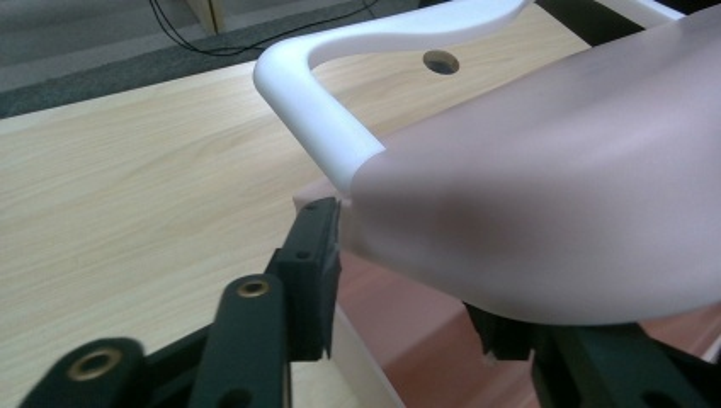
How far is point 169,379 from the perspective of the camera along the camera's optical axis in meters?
0.065

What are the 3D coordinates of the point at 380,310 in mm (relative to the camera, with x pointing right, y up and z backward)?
(15, -85, -295)

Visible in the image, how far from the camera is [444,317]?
0.299 meters

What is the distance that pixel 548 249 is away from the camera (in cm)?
6.5

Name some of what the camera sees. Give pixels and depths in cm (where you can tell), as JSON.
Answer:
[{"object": "handle", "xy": [323, 109]}, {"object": "lid", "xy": [551, 196], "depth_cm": 6.3}]

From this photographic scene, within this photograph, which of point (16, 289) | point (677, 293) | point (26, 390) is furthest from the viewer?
point (16, 289)

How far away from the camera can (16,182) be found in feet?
1.035

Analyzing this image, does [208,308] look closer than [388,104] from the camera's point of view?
Yes

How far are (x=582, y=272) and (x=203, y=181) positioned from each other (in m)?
0.335

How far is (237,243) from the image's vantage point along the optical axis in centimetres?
31.3

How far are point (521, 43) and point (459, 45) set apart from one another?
98 millimetres

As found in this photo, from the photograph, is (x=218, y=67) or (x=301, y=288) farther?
(x=218, y=67)

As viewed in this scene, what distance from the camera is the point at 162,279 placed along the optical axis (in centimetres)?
28.9

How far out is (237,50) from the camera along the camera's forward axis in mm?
1352

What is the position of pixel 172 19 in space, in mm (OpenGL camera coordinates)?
(-716, 704, -1394)

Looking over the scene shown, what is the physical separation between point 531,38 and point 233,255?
0.512 meters

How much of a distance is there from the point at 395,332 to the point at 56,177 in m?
0.322

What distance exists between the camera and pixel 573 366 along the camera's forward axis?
6.1 centimetres
